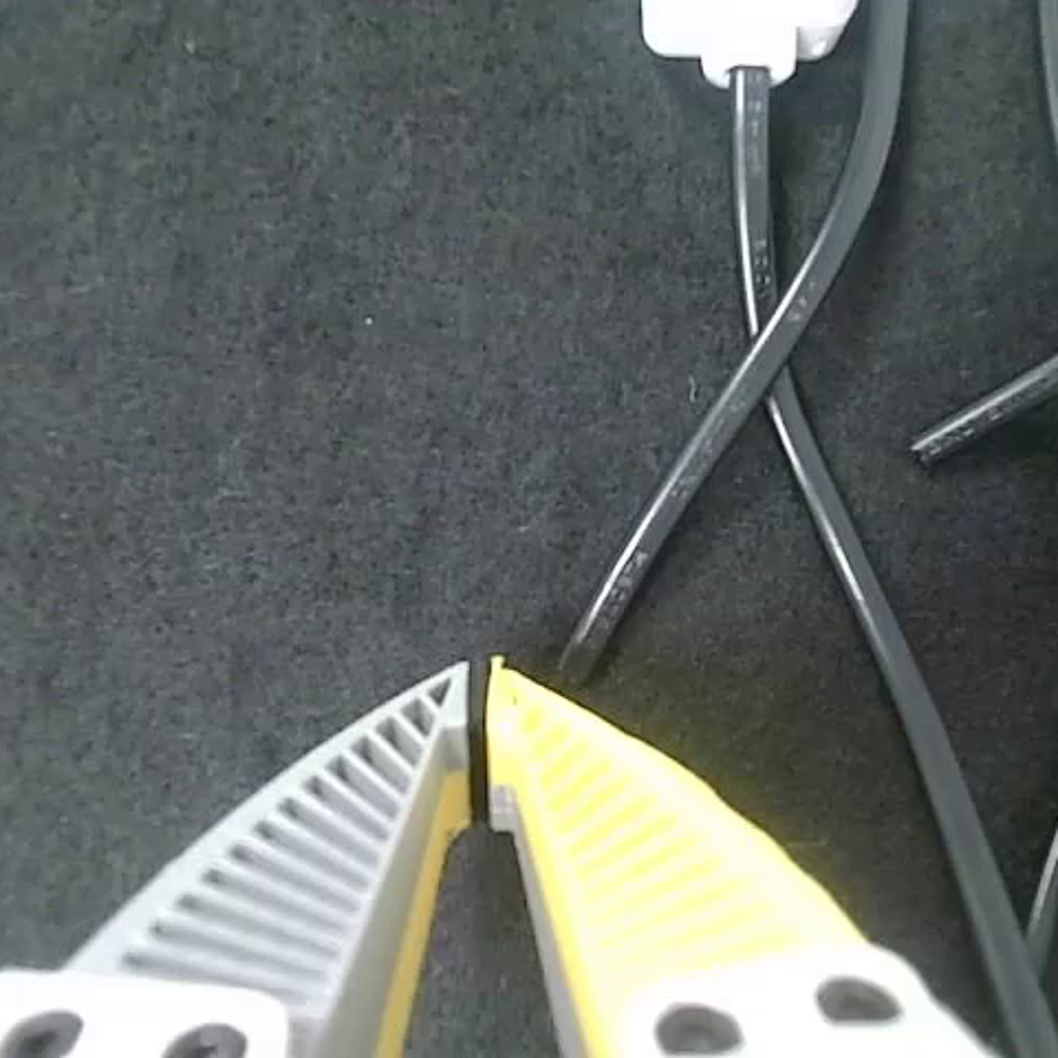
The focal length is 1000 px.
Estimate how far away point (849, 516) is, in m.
0.136
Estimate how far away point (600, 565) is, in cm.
13.8
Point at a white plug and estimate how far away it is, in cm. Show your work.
Position in the image: (805, 38)
Endpoints: (649, 44), (834, 44)
Apparent size = 834 - 649 = 185 px
Actual size ≈ 2.5 cm
Distance = focal length × actual size / apparent size = 1000 × 2.5 / 185 = 13.5 cm
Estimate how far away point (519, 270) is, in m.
0.142
